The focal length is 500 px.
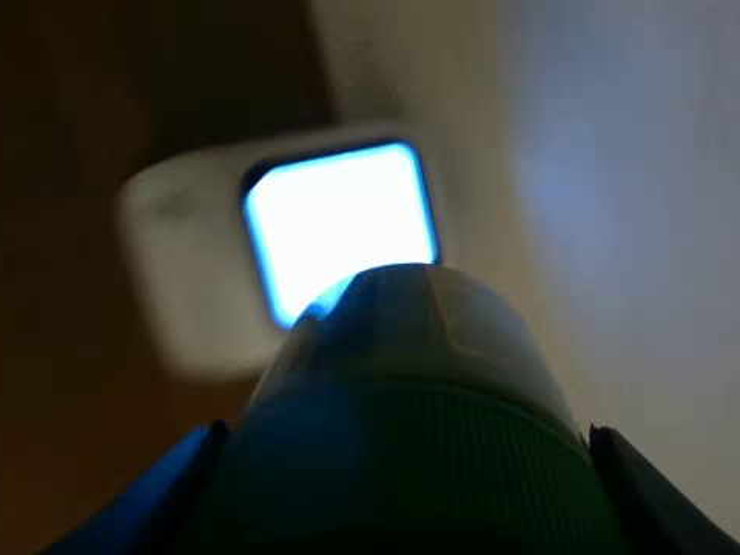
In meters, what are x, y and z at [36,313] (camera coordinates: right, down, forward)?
(-0.141, 0.015, 0.218)

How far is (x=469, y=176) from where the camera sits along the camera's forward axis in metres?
0.277

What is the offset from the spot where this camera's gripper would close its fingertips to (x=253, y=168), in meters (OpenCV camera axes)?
(-0.053, -0.081, 0.119)

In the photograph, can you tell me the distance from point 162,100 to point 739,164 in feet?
0.855

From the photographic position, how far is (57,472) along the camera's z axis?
0.221m

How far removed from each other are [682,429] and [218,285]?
22.7cm

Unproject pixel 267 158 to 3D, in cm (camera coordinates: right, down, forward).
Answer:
(-4.4, -5.1, 21.7)

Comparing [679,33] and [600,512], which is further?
[679,33]

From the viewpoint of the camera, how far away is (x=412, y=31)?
275 mm

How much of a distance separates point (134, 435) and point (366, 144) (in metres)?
0.176

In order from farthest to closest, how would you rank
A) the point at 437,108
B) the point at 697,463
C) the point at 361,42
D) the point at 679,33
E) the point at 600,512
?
the point at 361,42
the point at 437,108
the point at 697,463
the point at 679,33
the point at 600,512

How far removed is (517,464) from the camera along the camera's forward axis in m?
0.066

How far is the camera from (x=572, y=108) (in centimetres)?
22.5

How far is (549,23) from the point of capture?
0.724 feet

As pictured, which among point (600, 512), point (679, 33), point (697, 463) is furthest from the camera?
point (697, 463)

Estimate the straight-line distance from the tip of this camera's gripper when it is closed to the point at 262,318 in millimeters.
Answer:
135

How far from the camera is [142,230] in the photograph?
0.247 metres

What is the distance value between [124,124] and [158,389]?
12.9 cm

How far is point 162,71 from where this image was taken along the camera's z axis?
0.841 ft

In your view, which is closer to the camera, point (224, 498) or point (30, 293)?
point (224, 498)

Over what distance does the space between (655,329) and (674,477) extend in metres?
0.080

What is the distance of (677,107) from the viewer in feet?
0.635

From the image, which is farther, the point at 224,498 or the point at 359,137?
the point at 359,137

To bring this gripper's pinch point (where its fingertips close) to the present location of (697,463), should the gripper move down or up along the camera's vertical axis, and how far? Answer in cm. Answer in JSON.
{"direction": "down", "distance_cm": 5.5}

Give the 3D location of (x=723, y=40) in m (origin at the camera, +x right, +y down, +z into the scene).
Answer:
(0.131, -0.088, 0.177)

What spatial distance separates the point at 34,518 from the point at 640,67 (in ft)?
1.032

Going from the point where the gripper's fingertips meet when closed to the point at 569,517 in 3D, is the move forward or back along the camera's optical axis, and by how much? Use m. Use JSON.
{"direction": "back", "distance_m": 0.031}
